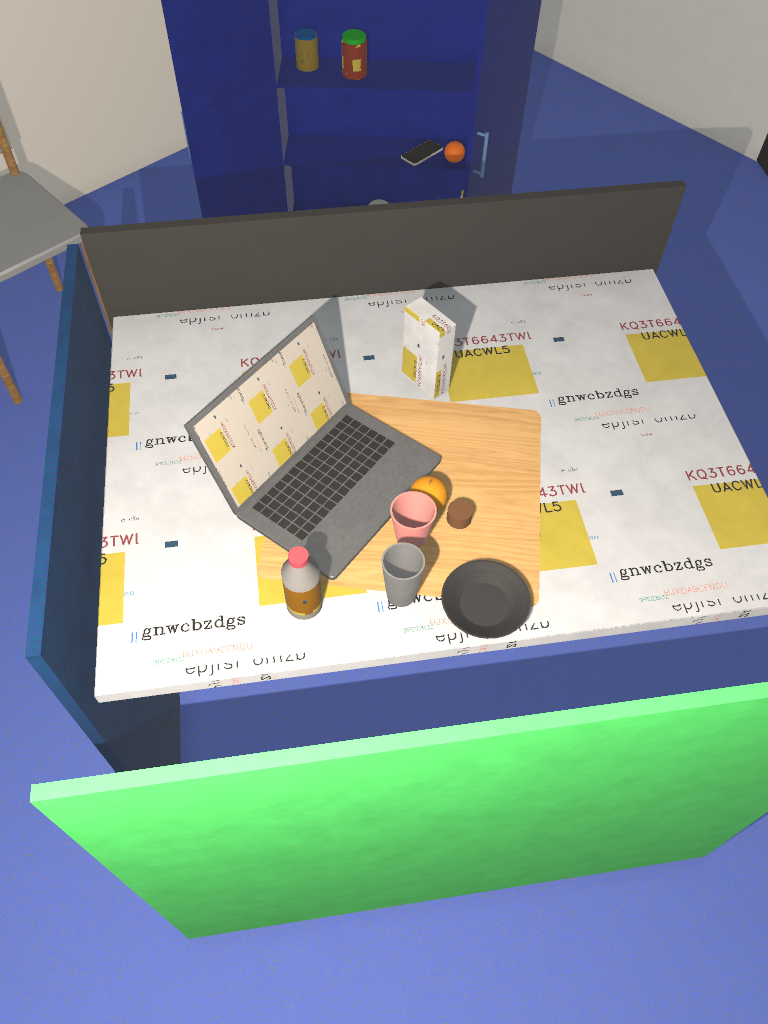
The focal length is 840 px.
greater camera distance (the plate at (x=486, y=599), the spot at pixel (x=430, y=182)):
the spot at pixel (x=430, y=182)
camera depth of the box at (x=427, y=347):
152 centimeters
the spot at pixel (x=358, y=534) observed depth:
141 centimeters
camera proximity the spot at pixel (x=602, y=955) vs the spot at pixel (x=413, y=569):
the spot at pixel (x=413, y=569)
the cup at (x=402, y=566) z-depth:
134 centimeters
the spot at pixel (x=491, y=732) depth value:
102 centimeters
Distance (the cup at (x=402, y=566), the box at (x=427, y=347)):
43 centimeters
